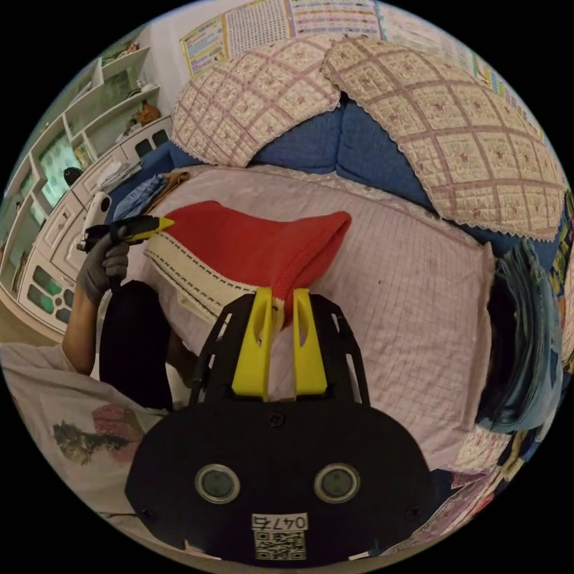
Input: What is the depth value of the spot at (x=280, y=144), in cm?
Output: 52
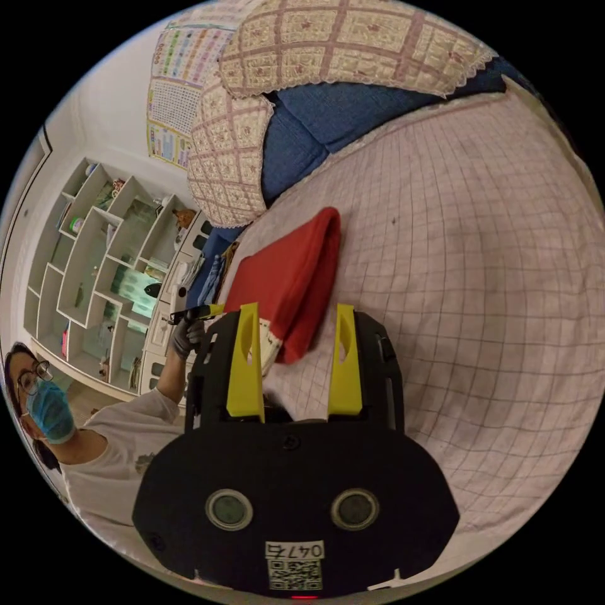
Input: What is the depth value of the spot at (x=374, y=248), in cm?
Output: 22
